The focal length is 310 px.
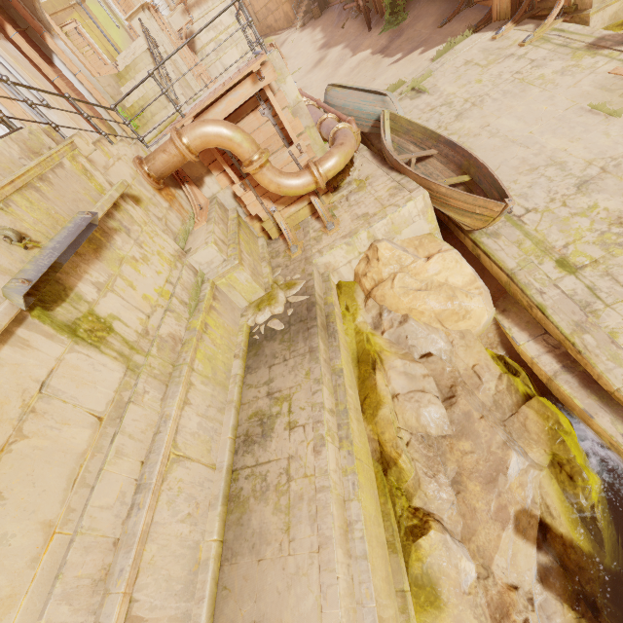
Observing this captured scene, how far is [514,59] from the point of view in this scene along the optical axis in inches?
361

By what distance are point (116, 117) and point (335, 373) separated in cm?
1194

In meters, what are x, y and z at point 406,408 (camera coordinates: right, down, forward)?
(1.59, 1.63, 5.23)

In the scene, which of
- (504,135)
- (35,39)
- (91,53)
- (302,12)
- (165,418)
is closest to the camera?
(165,418)

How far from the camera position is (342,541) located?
3.54m

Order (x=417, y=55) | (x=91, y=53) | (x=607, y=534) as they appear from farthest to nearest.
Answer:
(x=91, y=53) → (x=417, y=55) → (x=607, y=534)

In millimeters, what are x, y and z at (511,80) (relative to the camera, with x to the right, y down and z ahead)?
(5684, -6570, 8852)

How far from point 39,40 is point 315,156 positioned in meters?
9.58

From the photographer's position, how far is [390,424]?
5.12 meters

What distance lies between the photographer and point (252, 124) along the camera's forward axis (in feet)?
23.2

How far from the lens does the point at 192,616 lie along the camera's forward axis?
3.48m

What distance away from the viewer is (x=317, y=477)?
3926 mm

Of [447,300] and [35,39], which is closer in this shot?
[447,300]

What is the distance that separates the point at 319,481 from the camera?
3883 millimetres

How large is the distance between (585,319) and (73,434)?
7479 mm

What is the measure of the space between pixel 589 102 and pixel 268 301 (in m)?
8.85

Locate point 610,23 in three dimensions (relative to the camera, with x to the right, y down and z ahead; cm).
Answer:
(816, -784, 849)

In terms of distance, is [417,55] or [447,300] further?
[417,55]

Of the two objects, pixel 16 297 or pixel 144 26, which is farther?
pixel 144 26

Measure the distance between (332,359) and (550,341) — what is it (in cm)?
404

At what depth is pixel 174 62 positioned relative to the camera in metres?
13.1

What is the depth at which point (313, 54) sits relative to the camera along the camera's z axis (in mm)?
18828

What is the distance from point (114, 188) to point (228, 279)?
2.42 metres
